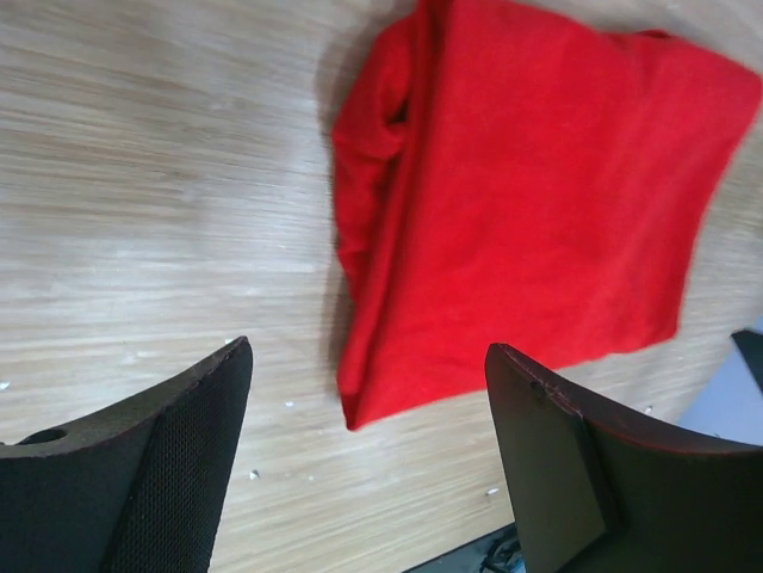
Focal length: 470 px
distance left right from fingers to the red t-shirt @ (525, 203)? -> 6.8 cm right
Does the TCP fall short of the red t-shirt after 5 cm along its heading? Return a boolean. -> true
